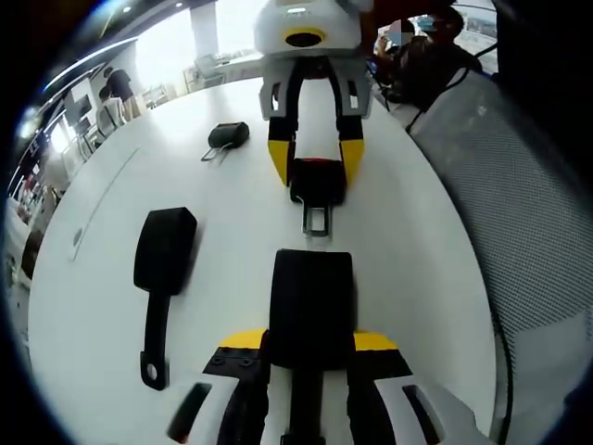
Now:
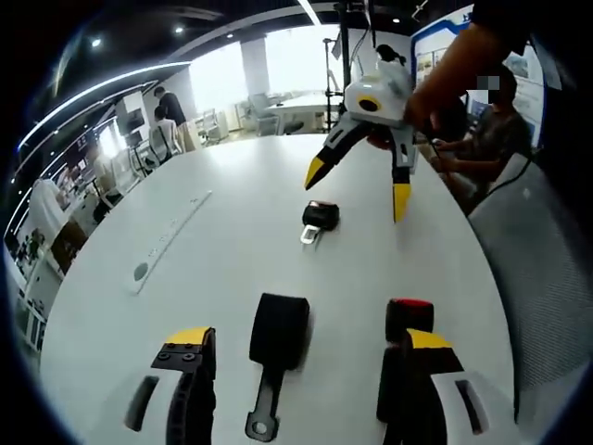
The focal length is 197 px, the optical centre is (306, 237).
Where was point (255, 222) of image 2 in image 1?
[169, 158]
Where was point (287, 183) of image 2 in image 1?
[208, 119]
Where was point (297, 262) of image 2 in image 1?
[198, 182]
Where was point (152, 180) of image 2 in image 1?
[95, 156]
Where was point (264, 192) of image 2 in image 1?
[184, 132]
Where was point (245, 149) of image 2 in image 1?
[178, 104]
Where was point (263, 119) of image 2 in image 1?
[209, 78]
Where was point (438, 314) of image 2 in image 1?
[367, 221]
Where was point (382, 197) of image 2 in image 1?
[304, 115]
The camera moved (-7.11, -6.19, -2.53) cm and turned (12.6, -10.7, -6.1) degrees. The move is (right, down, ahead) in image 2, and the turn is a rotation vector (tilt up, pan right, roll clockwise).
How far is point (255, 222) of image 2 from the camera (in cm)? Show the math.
In image 1: (169, 158)
Lens distortion: too large to triangulate
Estimated depth: about 32.8 cm
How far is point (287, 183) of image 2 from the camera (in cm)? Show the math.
In image 1: (208, 119)
Lens distortion: too large to triangulate
Estimated depth: about 41.4 cm
